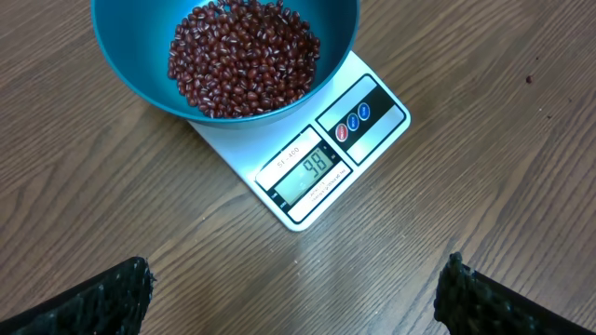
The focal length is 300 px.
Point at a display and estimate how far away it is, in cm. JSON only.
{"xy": [311, 168], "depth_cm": 25.8}
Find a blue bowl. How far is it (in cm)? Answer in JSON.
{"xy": [135, 23], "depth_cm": 21.4}
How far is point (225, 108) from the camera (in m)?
0.233
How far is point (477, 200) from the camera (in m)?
0.281
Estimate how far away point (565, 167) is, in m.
0.294
